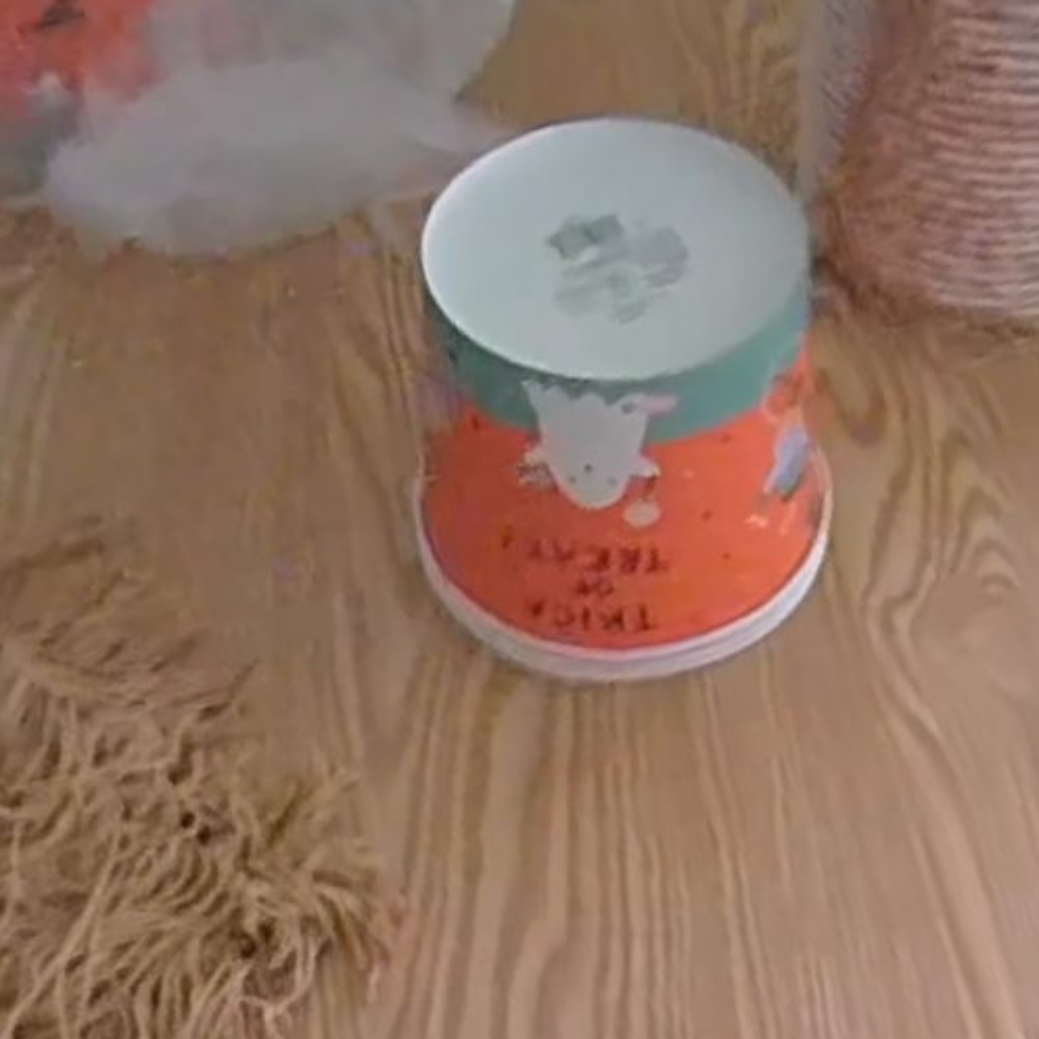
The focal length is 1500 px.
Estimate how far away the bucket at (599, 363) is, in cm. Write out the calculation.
Endpoints: (623, 117), (623, 679)
Actual size: about 20.2 cm
Apparent size = 679 - 117 = 562 px
Distance from the camera = focal length * actual size / apparent size = 1500 * 20.2 / 562 = 53.9 cm
